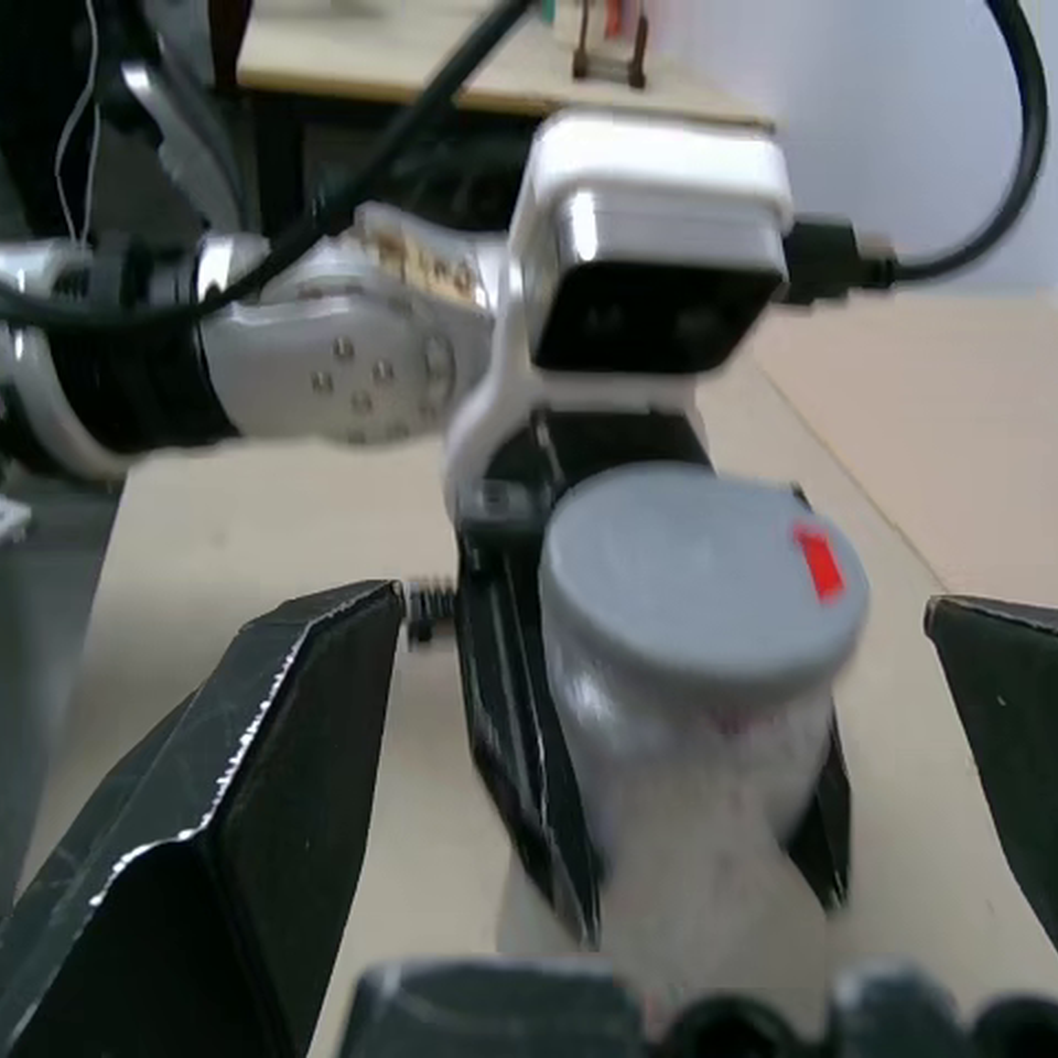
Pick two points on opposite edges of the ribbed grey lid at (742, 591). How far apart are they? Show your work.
Real span: about 4.3 cm
Opposite edges: (545, 549), (862, 618)
Span in the image = sqrt((862 - 545)^2 + (618 - 549)^2) = 324 px
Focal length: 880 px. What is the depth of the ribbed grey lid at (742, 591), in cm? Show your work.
Distance from the camera = focal length * real span / span in the image = 880 * 4.3 / 324 = 11.7 cm
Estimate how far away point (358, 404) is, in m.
0.245
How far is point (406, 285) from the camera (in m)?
0.225
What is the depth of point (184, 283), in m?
0.236
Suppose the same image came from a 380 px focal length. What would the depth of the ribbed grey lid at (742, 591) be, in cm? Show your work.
Distance from the camera = focal length * real span / span in the image = 380 * 4.3 / 324 = 5.0 cm
